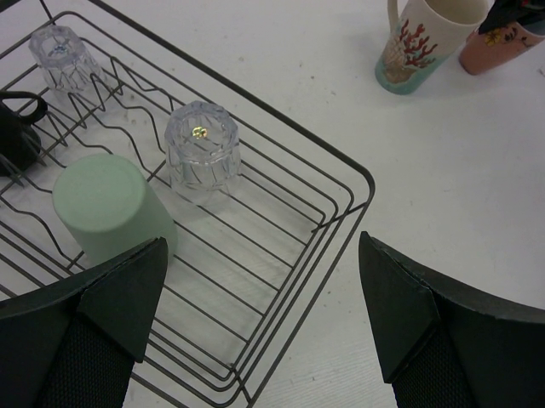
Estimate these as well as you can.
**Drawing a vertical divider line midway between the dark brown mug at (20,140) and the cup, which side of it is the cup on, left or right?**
right

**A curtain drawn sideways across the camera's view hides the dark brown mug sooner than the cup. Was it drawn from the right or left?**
left

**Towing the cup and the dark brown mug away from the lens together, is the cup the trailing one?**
yes

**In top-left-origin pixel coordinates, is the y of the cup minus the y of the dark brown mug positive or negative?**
positive

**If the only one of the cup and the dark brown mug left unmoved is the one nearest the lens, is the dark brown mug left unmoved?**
no

